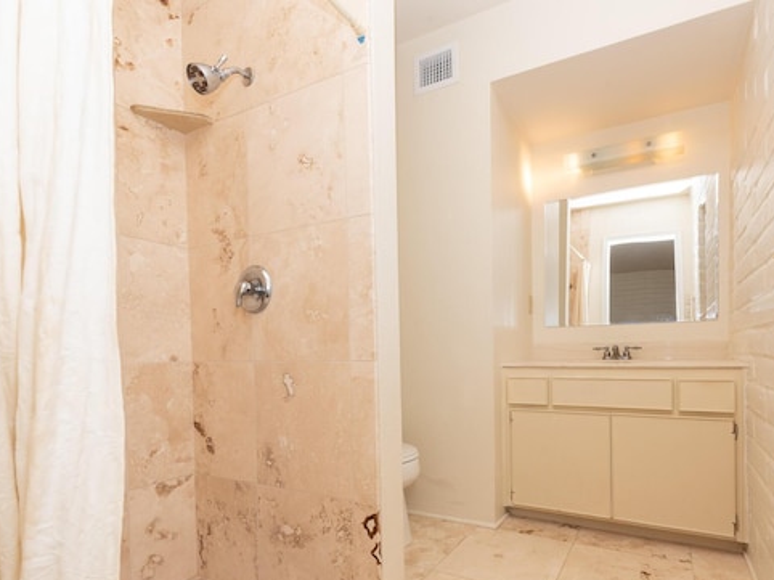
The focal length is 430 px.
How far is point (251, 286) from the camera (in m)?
1.449
